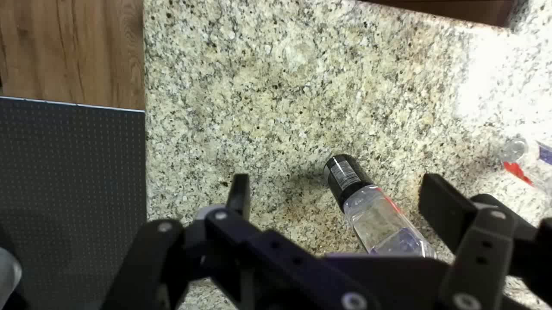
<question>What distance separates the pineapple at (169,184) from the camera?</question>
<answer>I can't spot any pineapple.</answer>
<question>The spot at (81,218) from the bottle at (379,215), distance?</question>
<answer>Just about 1.561 m.</answer>
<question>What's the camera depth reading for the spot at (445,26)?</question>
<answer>Its depth is about 0.488 m.</answer>
